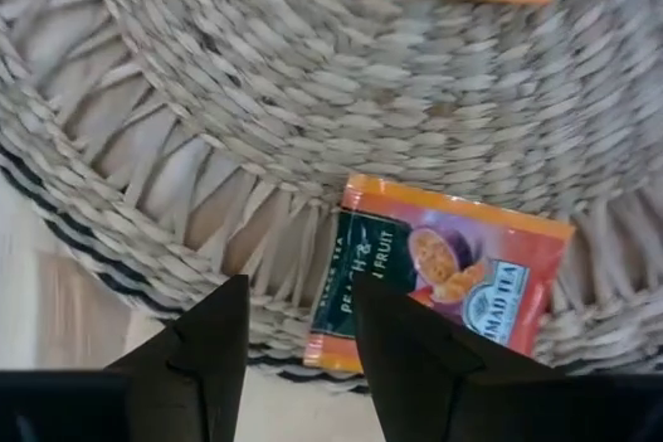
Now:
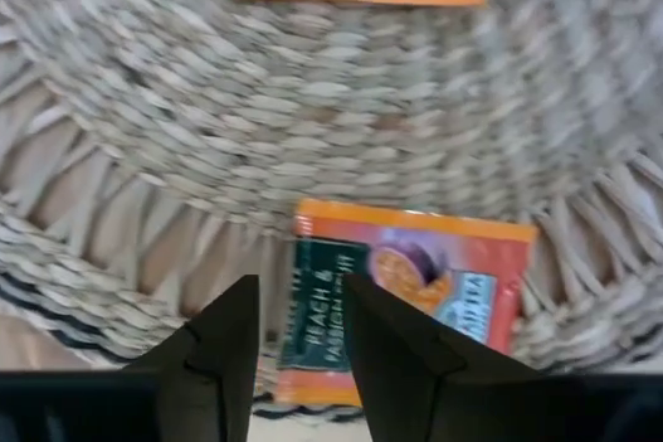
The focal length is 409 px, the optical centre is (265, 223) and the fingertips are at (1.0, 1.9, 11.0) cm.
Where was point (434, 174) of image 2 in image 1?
[481, 164]
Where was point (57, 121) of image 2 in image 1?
[130, 76]
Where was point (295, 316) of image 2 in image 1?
[332, 284]
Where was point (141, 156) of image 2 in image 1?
[205, 118]
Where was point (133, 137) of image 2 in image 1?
[200, 99]
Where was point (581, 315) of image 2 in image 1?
[609, 317]
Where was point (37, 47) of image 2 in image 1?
[120, 4]
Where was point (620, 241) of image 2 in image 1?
[657, 250]
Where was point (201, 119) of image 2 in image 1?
[266, 88]
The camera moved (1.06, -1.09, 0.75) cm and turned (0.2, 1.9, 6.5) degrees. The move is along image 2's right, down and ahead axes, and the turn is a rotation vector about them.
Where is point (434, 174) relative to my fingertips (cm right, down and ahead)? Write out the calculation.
Same point in image 1: (481, 164)
Lens distortion: small
Without the rotation = (481, 164) rotated by (-0.2, -1.9, -6.5) degrees = (456, 144)
Disparity in y = 144 − 174 = -30 px
Pixels from centre = 144 − 223 = -79 px
Depth = (focal length × move down − pixels from centre × move ahead) ÷ disparity = (409 × (-1.09) − (-79) × 0.75) ÷ (-30) = (-445.81 − (-59.25)) ÷ (-30) = -386.56 ÷ (-30) = 12.9 cm
Right of the camera = (x − centre x) × depth ÷ focal length = (434 − 265) × 12.9 ÷ 409 = 5.3 cm
Down from the camera = (y − centre y) × depth ÷ focal length = (174 − 223) × 12.9 ÷ 409 = -1.5 cm
From the fingertips = (right, down, depth) − fingertips = (5.3, -1.5, 12.9) − (1.0, 1.9, 11.0) = (4.3, -3.4, 1.9) cm
Is that point where the fingertips would close? no
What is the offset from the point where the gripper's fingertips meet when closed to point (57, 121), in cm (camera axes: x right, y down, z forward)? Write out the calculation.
Same point in image 1: (130, 76)
Lens distortion: small
Without the rotation = (130, 76) rotated by (-0.2, -1.9, -6.5) degrees = (99, 93)
Disparity in x = 99 − 57 = 42 px
Pixels from centre = 99 − 265 = -166 px
Depth = (focal length × move right − pixels from centre × move ahead) ÷ disparity = (409 × 1.06 − (-166) × 0.75) ÷ 42 = (433.54 − (-124.5)) ÷ 42 = 558.04 ÷ 42 = 13.3 cm
Right of the camera = (x − centre x) × depth ÷ focal length = (57 − 265) × 13.3 ÷ 409 = -6.8 cm
Down from the camera = (y − centre y) × depth ÷ focal length = (121 − 223) × 13.3 ÷ 409 = -3.3 cm
From the fingertips = (right, down, depth) − fingertips = (-6.8, -3.3, 13.3) − (1.0, 1.9, 11.0) = (-7.8, -5.2, 2.3) cm
Is that point where the fingertips would close? no
